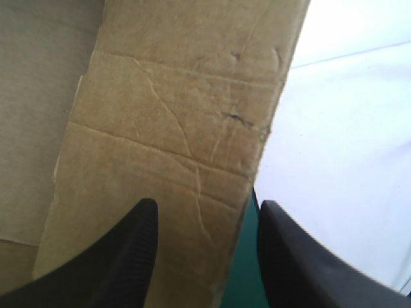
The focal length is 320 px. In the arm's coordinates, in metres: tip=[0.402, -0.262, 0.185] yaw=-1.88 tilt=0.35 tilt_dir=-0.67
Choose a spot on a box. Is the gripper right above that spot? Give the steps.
Box: pixel (174, 128)
Spot straight below the gripper: (208, 222)
Offset right in the picture ≈ -0.013 m
Offset up in the picture ≈ 0.036 m
Picture right, in the arm's axes = (cos(yaw), sin(yaw)) = (cos(-1.88), sin(-1.88)) = (-0.304, -0.953)
Picture up, in the arm's axes = (-sin(yaw), cos(yaw)) = (0.953, -0.304)
Move = offset right × picture right + offset up × picture up = -0.013 × (-0.304, -0.953) + 0.036 × (0.953, -0.304) = (0.038, 0.001) m
New position = tip + move = (0.402, -0.262) + (0.038, 0.001) = (0.440, -0.261) m
Distance to move = √(0.038² + 0.001²) = 0.038 m
Lined up (within 0.02 m)? 0.038 ≥ 0.02, so no
